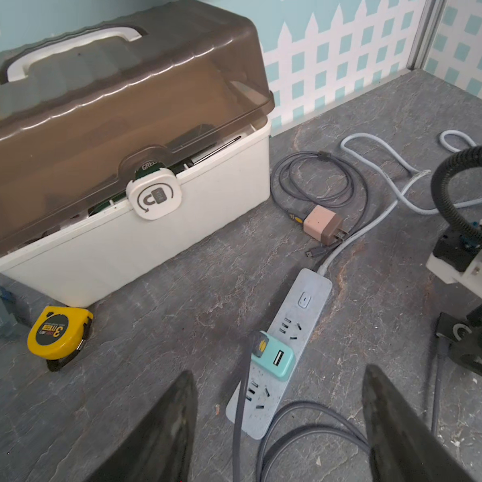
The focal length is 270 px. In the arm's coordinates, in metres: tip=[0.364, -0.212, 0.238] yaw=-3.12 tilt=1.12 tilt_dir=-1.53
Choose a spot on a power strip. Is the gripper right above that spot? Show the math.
Power strip: pixel (303, 317)
Where the gripper would land: (285, 429)
Error right in the image ~ 0.023 m
Error up in the image ~ 0.100 m
Image right, in the arm's axes = (cos(yaw), sin(yaw)) = (cos(-3.12), sin(-3.12)) = (-1.000, -0.022)
Image up, in the arm's axes = (-sin(yaw), cos(yaw)) = (0.022, -1.000)
Move = error right * image right + error up * image up = 0.023 * (-1.000, -0.022) + 0.100 * (0.022, -1.000) = (-0.021, -0.101) m
New position = tip + move = (0.364, -0.212) + (-0.021, -0.101) = (0.343, -0.313) m
Length of the move = sqrt((-0.021)**2 + (-0.101)**2) = 0.103 m
Lined up (within 0.02 m)? 0.103 >= 0.02, so no
